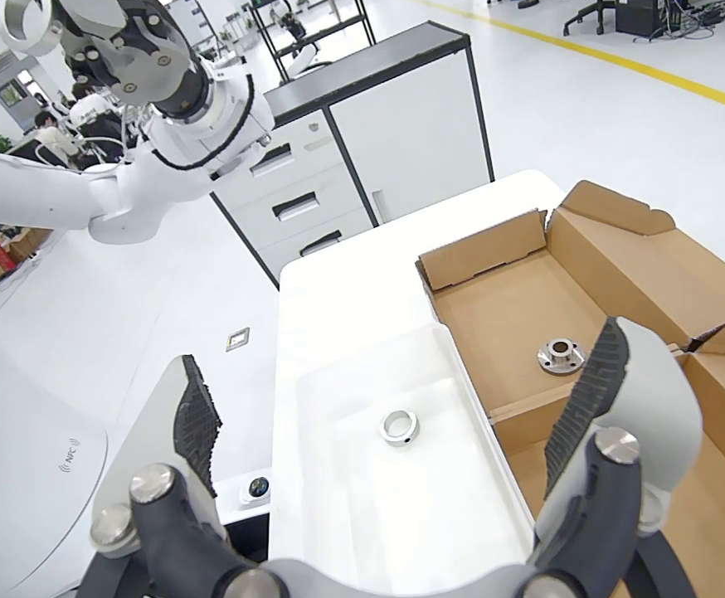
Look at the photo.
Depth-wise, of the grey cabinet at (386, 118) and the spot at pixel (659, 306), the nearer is the spot at pixel (659, 306).
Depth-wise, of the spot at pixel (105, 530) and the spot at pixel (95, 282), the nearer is the spot at pixel (105, 530).
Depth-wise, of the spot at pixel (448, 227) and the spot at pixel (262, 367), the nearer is the spot at pixel (448, 227).
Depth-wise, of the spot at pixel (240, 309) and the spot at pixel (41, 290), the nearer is the spot at pixel (240, 309).
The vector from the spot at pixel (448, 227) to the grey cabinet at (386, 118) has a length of 0.39 meters.
